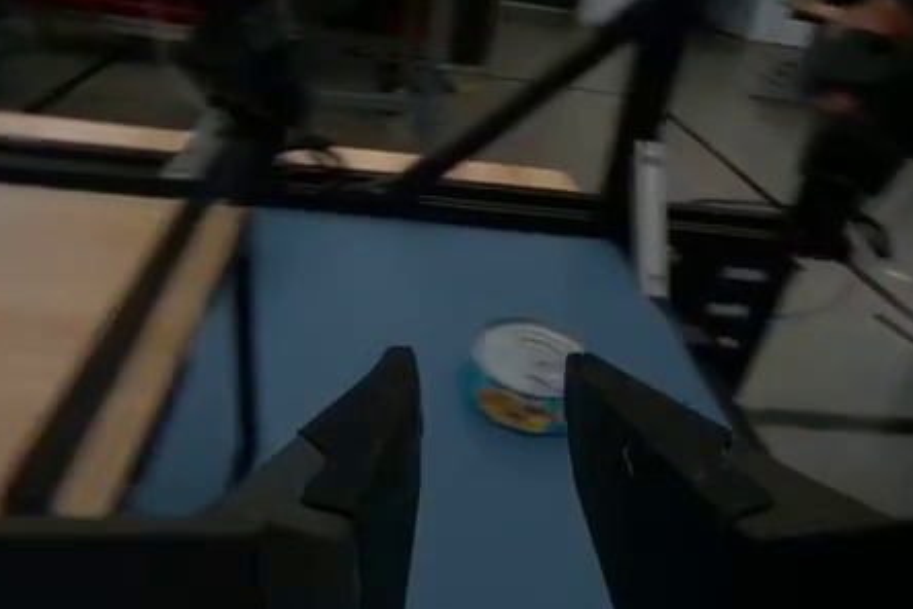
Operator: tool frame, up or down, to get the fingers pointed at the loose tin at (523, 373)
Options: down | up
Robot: down
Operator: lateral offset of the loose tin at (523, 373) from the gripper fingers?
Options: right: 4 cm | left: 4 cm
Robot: right: 4 cm
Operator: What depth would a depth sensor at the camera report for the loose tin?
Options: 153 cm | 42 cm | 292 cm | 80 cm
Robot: 42 cm
